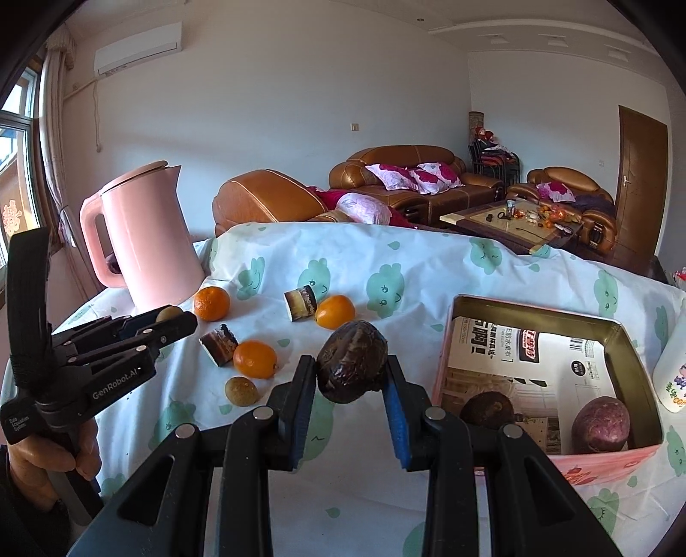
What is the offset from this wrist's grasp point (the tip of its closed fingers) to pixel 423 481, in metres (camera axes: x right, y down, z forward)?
(0.049, 0.083, 0.004)

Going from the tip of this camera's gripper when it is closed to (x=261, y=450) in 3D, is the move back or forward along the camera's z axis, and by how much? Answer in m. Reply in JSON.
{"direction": "back", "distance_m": 0.065}

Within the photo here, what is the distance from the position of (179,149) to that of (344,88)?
69.18 inches

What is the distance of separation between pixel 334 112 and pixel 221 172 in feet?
4.267

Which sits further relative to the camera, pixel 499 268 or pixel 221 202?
pixel 221 202

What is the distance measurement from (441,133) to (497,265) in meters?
3.884

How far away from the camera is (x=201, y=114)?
156.0 cm

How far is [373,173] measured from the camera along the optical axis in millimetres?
2293

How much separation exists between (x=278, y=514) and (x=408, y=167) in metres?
3.017

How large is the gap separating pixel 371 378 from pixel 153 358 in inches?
5.30

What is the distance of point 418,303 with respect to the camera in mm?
282

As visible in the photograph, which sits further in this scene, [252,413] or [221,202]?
[221,202]

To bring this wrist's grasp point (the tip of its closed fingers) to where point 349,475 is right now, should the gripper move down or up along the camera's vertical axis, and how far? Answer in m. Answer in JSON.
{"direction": "down", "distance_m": 0.081}

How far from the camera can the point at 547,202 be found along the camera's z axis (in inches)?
89.95

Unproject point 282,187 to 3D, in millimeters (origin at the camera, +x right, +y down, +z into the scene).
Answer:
(-309, -531, 1189)

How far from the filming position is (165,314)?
17.7 centimetres

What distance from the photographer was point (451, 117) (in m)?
3.113

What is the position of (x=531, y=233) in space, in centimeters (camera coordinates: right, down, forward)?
(113.0, -37.6, 128.3)

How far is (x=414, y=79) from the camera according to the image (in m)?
2.512

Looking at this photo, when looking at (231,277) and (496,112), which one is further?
(496,112)

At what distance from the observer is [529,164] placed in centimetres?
295.5

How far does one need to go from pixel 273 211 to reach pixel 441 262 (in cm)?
99.4

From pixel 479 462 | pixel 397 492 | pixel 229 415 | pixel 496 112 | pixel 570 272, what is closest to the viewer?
pixel 479 462

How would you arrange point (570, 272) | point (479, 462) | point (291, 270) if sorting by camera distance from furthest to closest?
point (291, 270) > point (570, 272) > point (479, 462)

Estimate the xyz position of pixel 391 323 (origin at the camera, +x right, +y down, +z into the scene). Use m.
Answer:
(0.046, 0.028, 0.260)

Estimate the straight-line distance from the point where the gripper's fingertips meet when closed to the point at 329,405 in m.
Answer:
0.081

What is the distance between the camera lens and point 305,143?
2235mm
